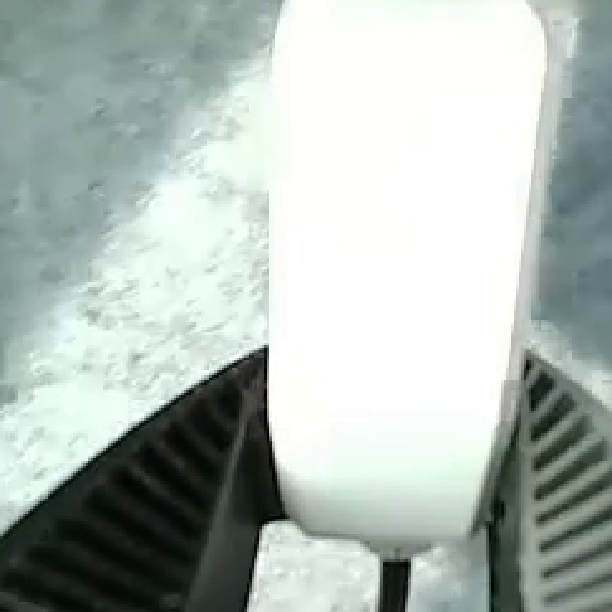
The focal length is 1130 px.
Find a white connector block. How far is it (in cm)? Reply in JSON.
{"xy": [411, 86], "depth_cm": 10.2}
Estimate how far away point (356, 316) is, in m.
0.11
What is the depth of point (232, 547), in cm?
10.8
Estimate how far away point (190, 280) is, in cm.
17.9
